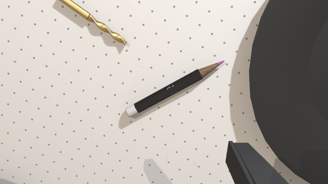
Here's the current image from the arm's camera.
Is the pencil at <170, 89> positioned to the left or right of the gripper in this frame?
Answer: Right.
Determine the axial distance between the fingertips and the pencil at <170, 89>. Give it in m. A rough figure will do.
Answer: 0.13m.
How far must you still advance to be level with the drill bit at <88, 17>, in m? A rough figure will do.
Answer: 0.15m.
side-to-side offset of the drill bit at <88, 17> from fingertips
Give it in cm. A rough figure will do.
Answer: Left 3cm.
